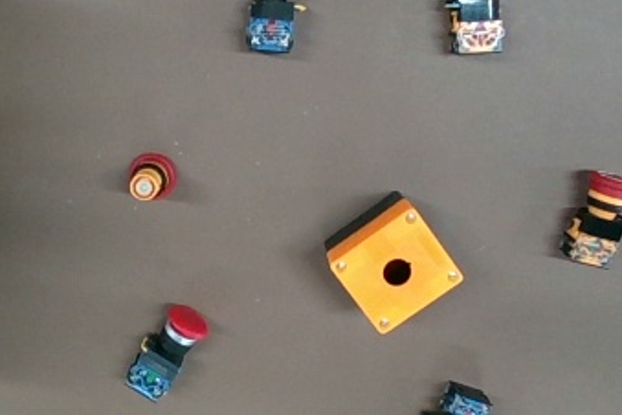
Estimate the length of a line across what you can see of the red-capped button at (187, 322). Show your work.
Actual size ≈ 3.8 cm
Opposite edges: (172, 306), (204, 339)
Apparent size = √((204 - 172)² + (339 - 306)²) = 46 px
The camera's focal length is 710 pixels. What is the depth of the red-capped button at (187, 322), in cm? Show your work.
Depth = focal length × actual size / apparent size = 710 × 3.8 / 46 = 58.7 cm
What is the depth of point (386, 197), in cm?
59.4
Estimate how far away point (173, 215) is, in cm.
59.5
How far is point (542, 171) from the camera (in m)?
0.590
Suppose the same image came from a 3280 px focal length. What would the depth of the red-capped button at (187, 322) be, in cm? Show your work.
Depth = focal length × actual size / apparent size = 3280 × 3.8 / 46 = 271.0 cm
